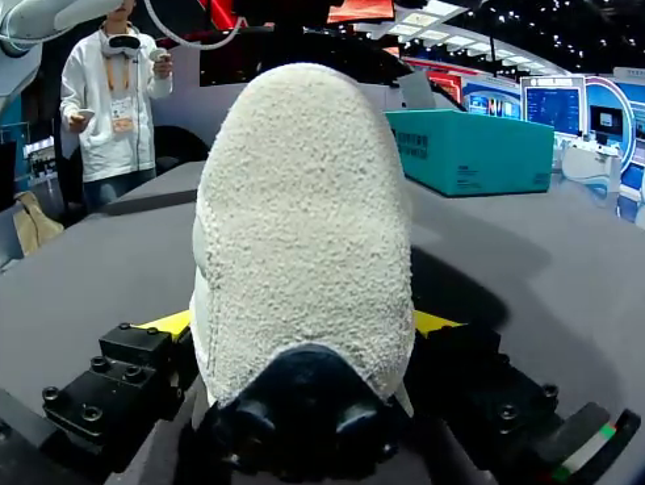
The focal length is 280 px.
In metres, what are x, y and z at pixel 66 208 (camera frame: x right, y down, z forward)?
(-2.912, -0.287, 2.163)

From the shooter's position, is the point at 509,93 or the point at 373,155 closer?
the point at 373,155

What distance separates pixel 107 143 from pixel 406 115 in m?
1.032

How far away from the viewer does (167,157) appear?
92.04 inches

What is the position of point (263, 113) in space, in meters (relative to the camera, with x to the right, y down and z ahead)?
(-0.014, -0.032, 0.062)

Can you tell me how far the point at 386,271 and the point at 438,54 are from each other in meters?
7.460

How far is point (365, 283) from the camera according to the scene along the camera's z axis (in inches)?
2.56

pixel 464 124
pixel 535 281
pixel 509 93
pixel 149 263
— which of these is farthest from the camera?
pixel 509 93

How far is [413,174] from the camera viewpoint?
1.748ft

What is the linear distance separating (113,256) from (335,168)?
28.2 centimetres

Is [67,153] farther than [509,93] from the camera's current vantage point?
No

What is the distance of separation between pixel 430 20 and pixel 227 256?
288.13 inches

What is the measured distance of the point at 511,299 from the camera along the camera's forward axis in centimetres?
17.3

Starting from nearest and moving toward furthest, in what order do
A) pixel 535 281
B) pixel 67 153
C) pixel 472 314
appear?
1. pixel 472 314
2. pixel 535 281
3. pixel 67 153

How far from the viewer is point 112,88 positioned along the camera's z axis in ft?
2.367

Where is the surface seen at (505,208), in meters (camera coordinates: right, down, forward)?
(0.286, -0.044, 0.365)

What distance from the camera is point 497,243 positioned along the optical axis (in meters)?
0.259

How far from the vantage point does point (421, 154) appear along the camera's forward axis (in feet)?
1.601

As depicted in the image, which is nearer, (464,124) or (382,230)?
(382,230)

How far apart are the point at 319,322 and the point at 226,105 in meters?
2.705

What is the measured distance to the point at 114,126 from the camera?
2.568 feet

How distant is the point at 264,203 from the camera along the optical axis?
63 millimetres

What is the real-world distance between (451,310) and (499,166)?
37.1cm
